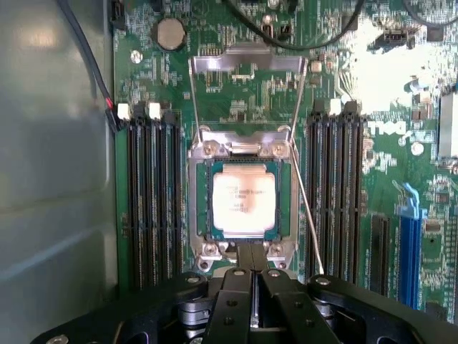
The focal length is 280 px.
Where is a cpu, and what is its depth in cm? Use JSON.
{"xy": [244, 203], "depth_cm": 19.3}
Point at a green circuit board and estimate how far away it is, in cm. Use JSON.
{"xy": [154, 71], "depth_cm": 19.7}
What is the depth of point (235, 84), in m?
0.196
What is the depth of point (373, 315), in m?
0.083
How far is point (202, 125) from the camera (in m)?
0.198
